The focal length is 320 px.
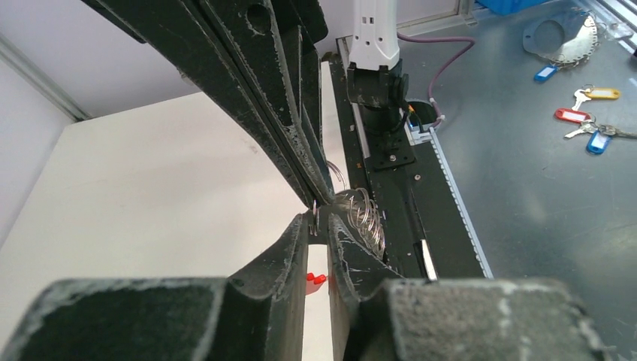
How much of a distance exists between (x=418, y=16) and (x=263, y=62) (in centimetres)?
76.7

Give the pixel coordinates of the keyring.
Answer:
(361,214)

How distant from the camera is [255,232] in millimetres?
533

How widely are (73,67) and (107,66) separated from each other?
76mm

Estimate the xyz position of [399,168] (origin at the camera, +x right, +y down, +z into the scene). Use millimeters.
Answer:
(131, -22, 538)

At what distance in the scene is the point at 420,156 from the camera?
54.3cm

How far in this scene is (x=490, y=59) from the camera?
63.8 centimetres

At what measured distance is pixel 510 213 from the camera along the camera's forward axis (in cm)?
45.6

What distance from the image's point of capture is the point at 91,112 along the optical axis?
2.881 feet

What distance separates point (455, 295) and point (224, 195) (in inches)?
23.20

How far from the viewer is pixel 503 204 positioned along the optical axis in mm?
466

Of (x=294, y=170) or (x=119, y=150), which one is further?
(x=119, y=150)

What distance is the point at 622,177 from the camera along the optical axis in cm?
45.2

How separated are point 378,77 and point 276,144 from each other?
1.261 feet

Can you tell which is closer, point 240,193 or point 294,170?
point 294,170

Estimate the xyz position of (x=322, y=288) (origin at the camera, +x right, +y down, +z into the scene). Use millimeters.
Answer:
(3, 152, 460)

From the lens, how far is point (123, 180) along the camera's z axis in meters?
0.671
